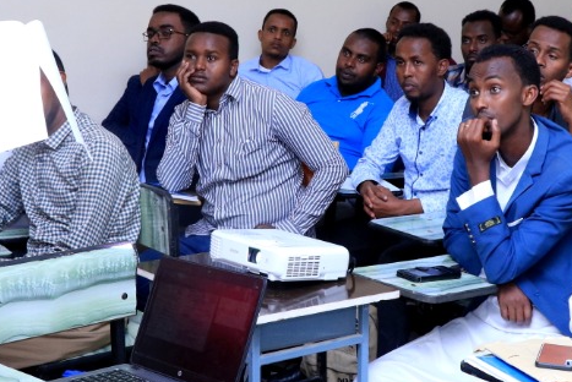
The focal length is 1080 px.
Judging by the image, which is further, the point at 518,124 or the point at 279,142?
the point at 279,142

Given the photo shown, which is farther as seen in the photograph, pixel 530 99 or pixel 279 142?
pixel 279 142

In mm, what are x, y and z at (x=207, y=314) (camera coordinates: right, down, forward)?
(-184, 288, 2541)

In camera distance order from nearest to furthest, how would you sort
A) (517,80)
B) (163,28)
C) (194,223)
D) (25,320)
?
1. (25,320)
2. (517,80)
3. (194,223)
4. (163,28)

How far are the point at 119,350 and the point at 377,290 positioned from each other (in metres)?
0.73

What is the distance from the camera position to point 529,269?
3.17 metres

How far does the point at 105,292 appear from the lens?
2.86 m

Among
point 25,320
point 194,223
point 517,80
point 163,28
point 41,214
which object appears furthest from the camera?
point 163,28

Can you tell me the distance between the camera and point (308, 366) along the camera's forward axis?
4.69 m

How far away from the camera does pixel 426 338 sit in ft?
10.9

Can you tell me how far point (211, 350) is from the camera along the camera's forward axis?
250 cm

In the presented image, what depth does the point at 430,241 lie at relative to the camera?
3.54 m

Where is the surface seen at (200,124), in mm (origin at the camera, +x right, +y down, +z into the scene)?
(-354, -276, 4462)

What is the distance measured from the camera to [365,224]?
15.9 feet

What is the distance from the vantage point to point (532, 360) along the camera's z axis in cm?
227

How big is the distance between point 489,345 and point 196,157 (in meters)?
2.34

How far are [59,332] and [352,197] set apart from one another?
2217mm

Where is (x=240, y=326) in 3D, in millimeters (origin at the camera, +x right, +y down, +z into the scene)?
(-102, 305, 2449)

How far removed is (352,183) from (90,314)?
2.31 meters

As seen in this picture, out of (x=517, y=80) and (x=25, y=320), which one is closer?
(x=25, y=320)

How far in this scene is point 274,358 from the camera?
109 inches

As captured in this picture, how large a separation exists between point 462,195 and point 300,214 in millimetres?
1241

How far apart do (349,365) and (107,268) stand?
1.75m
